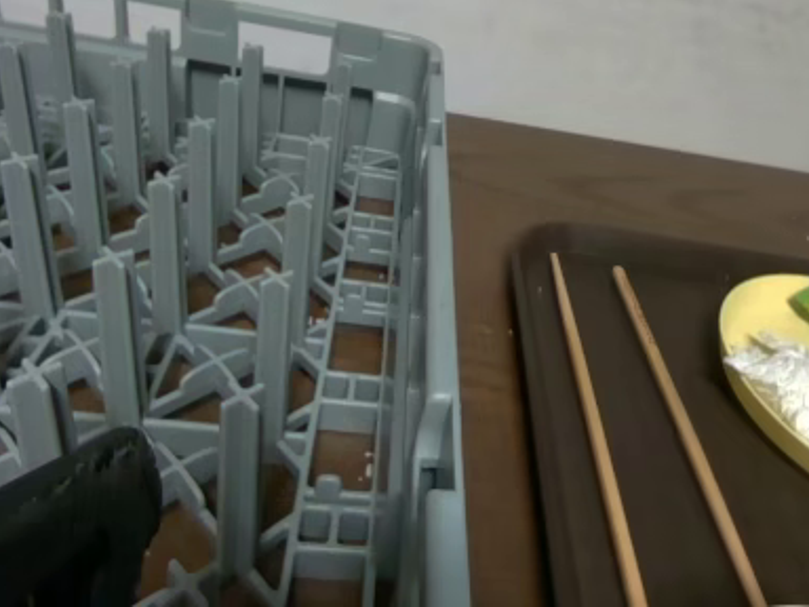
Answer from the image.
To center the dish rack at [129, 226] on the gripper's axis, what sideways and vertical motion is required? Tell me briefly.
It's 19.3 cm left and 9.0 cm down.
